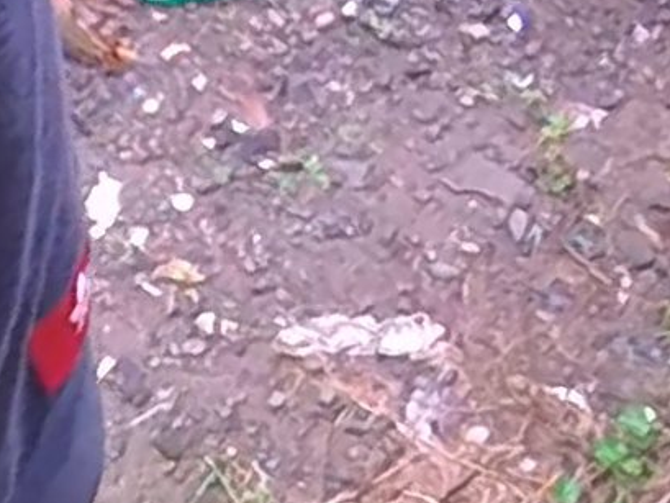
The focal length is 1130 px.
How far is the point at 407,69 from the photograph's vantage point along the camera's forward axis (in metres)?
1.719

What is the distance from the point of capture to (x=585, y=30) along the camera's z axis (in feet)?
5.859

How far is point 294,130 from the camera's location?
1.673 meters

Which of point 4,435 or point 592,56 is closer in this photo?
point 4,435

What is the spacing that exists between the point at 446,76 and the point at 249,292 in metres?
0.483

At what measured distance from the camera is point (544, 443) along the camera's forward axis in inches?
52.20

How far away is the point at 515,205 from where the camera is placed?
61.04 inches

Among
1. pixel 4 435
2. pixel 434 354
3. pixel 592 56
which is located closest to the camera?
pixel 4 435

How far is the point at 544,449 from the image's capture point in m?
1.321

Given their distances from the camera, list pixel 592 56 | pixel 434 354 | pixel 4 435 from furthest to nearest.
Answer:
pixel 592 56 > pixel 434 354 > pixel 4 435

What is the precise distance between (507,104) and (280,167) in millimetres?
350

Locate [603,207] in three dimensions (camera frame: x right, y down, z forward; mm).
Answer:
(367, -60, 1546)

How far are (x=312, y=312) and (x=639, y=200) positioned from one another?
1.576 ft

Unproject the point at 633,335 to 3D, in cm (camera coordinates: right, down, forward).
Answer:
(37.0, 10.4, 140.2)

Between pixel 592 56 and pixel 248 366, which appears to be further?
pixel 592 56

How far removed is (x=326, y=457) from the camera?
1.350m

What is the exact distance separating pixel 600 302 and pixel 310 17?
27.10 inches

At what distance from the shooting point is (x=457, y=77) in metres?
1.723

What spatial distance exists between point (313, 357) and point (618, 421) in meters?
0.383

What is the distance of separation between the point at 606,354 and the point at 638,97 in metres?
0.477

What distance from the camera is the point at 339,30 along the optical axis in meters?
1.781

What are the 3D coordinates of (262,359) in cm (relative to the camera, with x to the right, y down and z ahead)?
(-9.2, 13.8, 145.0)
